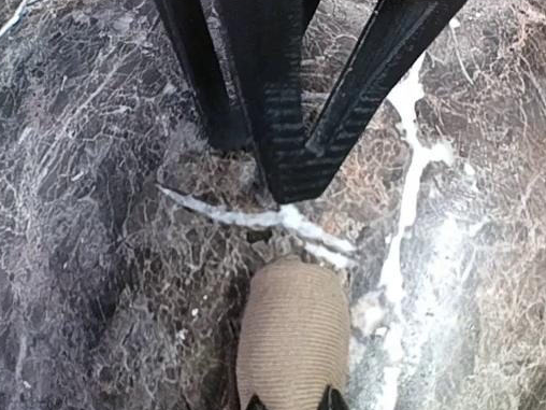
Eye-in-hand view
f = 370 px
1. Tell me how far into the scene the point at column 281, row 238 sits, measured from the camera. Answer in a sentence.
I'd estimate 4.8 inches.
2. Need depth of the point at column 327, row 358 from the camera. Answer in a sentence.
Its depth is about 3.4 inches.
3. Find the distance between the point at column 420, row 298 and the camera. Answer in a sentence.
It's 4.5 inches away.
